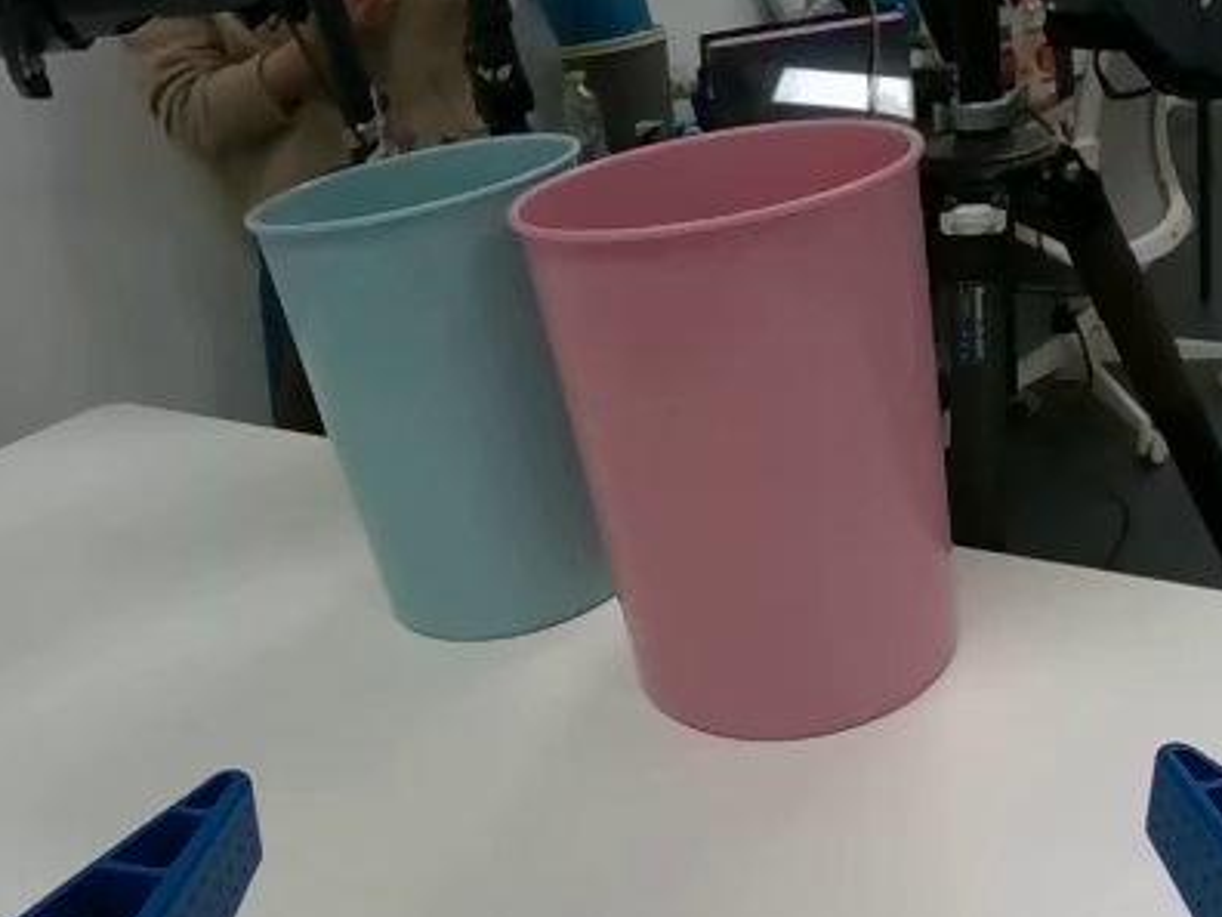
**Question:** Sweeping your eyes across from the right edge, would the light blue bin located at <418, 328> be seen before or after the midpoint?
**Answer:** after

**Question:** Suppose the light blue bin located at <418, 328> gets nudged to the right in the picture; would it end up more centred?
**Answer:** yes

